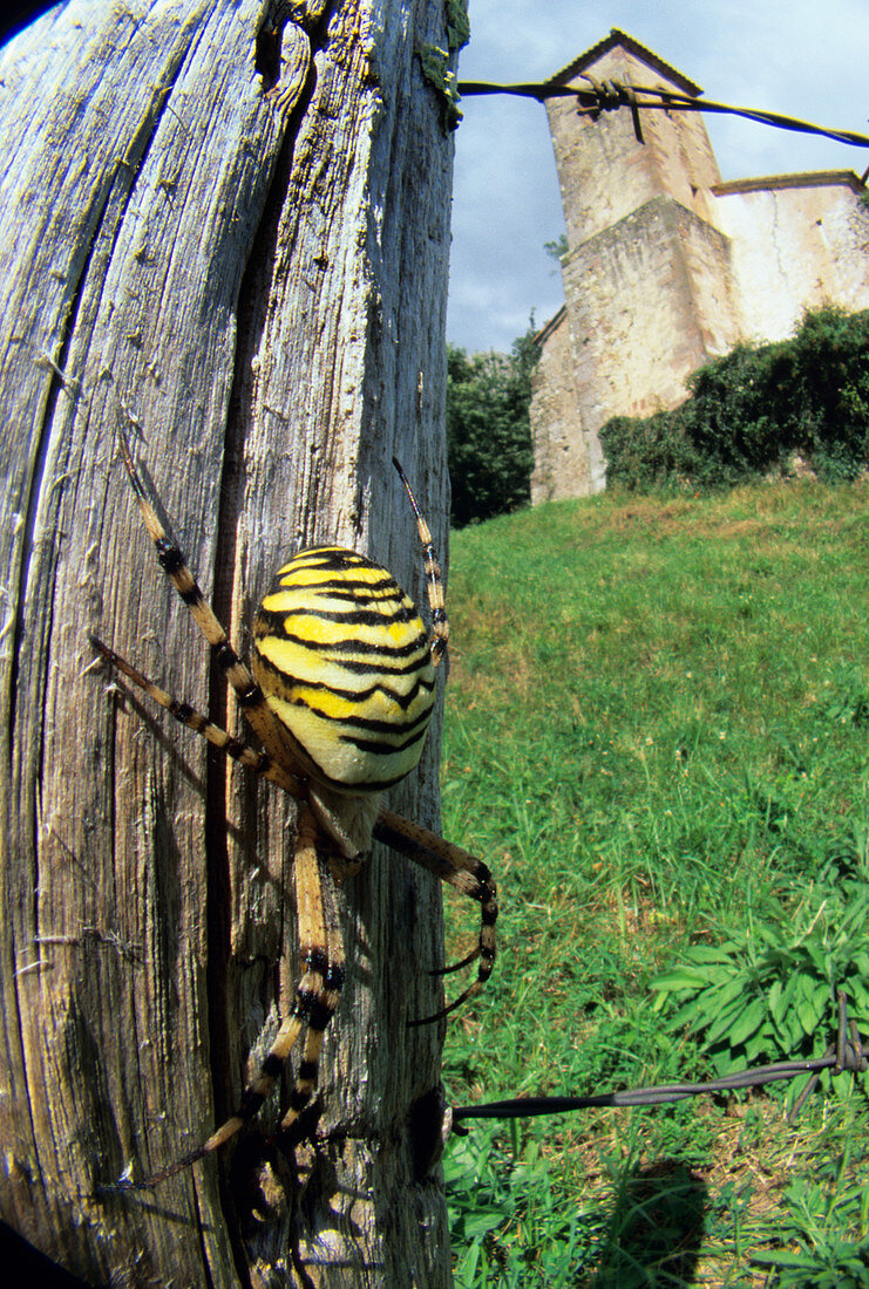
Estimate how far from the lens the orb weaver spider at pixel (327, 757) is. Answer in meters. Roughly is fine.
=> 0.06m.
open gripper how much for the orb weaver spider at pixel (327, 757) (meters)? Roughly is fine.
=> 0.02m.
